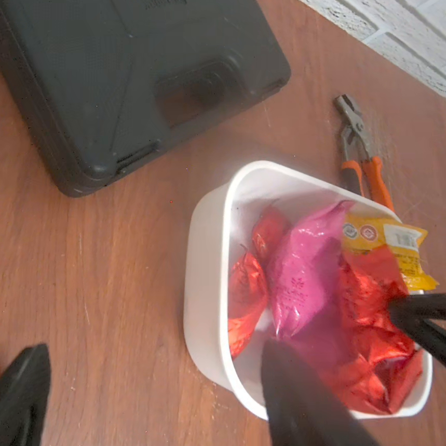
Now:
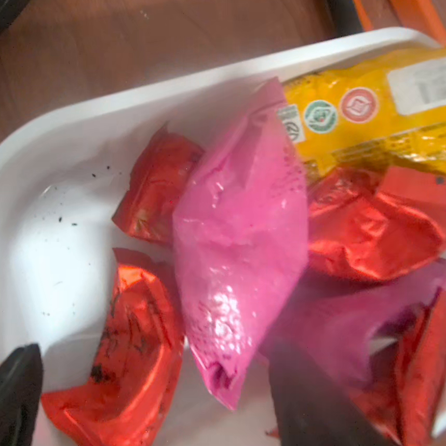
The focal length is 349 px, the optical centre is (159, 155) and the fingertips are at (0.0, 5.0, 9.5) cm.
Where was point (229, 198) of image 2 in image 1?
[314, 237]
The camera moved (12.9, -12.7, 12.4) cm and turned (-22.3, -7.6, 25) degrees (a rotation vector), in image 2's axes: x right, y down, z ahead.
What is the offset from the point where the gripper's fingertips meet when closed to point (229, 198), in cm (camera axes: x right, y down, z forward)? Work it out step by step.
Match in image 1: (314, 237)
Lens distortion: small
Without the rotation = (314, 237) rotated by (22.3, 7.6, -25) degrees = (369, 13)
Shift in y = 13 - 198 = -185 px
Pixels from centre = 13 - 155 = -142 px
Depth = (focal length * move down - pixels from centre * move ahead) / shift = (349 * (-12.7) - (-142) * 12.4) / (-185) = (-4432.3 - (-1760.8)) / (-185) = -2671.5 / (-185) = 14.4 cm
Right of the camera ≈ 2.9 cm
Down from the camera ≈ 1.6 cm
From the fingertips = (right, down, depth) - fingertips = (2.9, 1.6, 14.4) - (0.0, 5.0, 9.5) = (2.9, -3.4, 4.9) cm
Between the fingers? no
